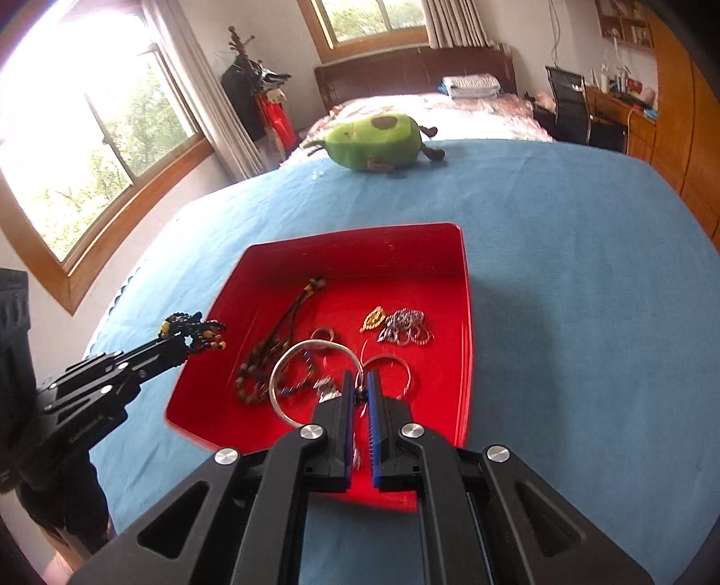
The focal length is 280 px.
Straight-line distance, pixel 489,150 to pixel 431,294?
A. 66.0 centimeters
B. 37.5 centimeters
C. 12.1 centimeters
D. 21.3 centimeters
B
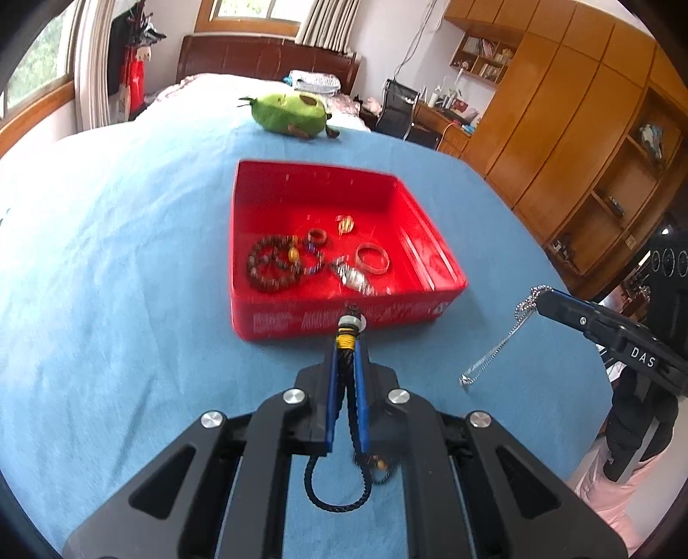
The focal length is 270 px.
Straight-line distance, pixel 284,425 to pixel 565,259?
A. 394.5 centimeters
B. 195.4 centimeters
B
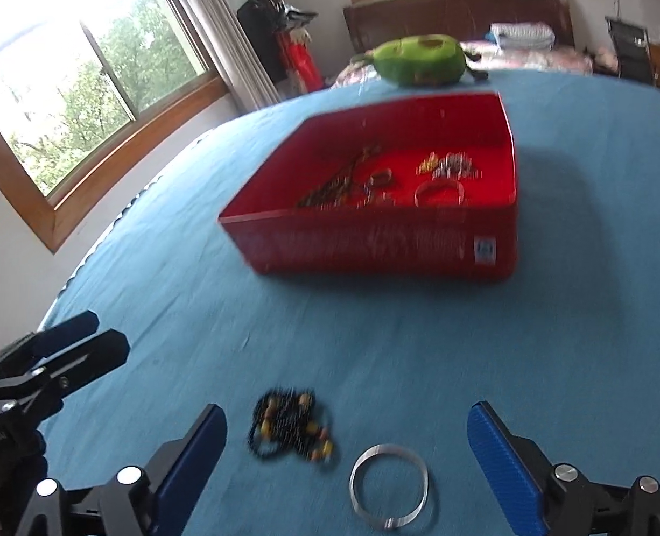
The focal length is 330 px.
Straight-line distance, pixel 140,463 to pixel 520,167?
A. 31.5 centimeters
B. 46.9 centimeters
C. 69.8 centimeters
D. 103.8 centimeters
B
